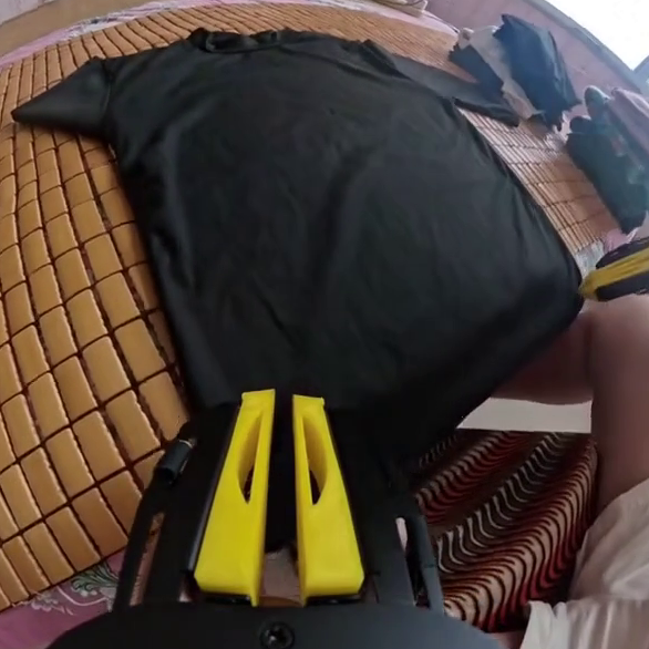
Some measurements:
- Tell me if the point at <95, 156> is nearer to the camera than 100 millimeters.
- Nope.
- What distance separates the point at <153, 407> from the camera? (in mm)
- Approx. 164 millimeters.
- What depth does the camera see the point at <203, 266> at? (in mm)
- Approx. 211 millimeters.
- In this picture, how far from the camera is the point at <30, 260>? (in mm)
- Approx. 176 millimeters.
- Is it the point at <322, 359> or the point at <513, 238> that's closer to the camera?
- The point at <322, 359>.
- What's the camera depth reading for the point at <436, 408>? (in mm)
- Approx. 234 millimeters.
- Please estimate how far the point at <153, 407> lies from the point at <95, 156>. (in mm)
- Approx. 249 millimeters.
